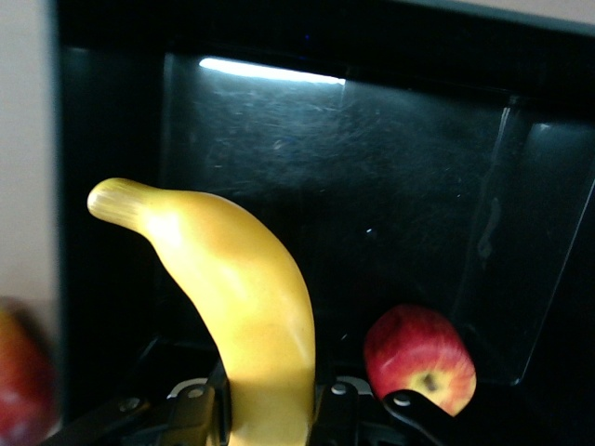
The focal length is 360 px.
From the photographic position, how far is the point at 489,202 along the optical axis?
0.834ft

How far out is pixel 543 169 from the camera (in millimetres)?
247

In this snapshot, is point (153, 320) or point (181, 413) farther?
point (153, 320)

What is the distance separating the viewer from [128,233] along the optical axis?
0.730ft

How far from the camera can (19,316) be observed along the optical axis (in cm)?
27.9

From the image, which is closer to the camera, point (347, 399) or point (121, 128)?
point (347, 399)

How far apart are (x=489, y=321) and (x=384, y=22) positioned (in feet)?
0.777

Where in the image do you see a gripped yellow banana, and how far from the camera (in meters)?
[243, 308], 0.113 meters

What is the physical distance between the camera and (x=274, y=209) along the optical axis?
255 mm

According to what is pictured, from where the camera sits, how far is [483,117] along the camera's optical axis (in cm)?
23.7

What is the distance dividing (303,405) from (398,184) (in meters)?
0.171

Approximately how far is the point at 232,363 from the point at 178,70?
0.620 feet

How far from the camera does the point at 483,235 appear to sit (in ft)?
0.858

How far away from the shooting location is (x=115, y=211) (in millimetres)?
122

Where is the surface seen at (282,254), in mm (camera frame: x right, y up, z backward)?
(-6, -9, -123)

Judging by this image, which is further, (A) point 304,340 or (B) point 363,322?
(B) point 363,322

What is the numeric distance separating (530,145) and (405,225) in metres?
0.098

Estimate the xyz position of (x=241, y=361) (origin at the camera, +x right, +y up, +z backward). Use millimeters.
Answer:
(-19, -44, -118)
